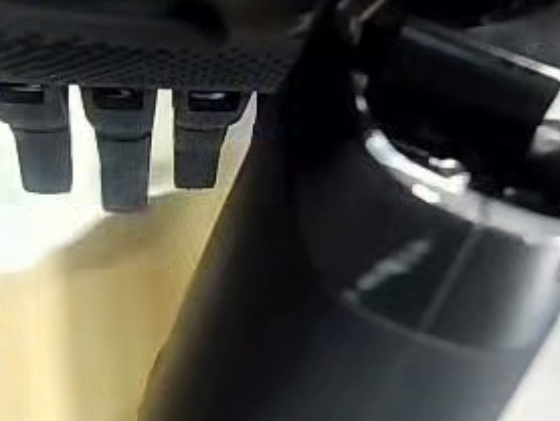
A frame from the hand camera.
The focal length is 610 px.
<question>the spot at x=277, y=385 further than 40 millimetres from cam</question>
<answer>yep</answer>
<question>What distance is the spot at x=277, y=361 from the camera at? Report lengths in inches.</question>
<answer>That's 2.6 inches.</answer>
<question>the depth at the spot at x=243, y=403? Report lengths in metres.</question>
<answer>Estimated at 0.068 metres.</answer>
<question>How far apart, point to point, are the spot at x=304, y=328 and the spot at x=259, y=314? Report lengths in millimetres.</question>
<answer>They're about 5 millimetres apart.</answer>
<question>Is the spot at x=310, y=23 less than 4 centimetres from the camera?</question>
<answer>nope</answer>
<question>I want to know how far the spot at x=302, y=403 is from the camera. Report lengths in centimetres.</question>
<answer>I'd say 6.5 centimetres.</answer>
